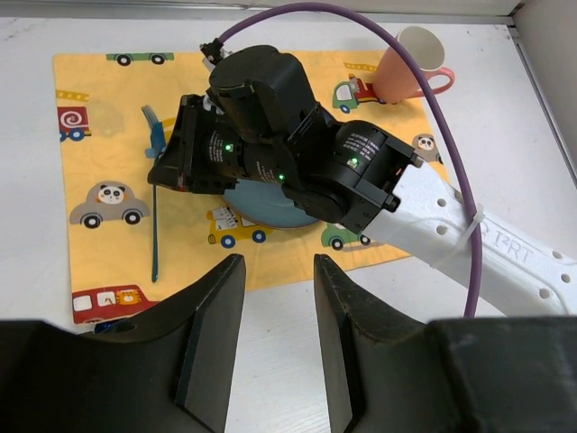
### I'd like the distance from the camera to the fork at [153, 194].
45.9 cm

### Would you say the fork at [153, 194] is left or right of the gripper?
Left

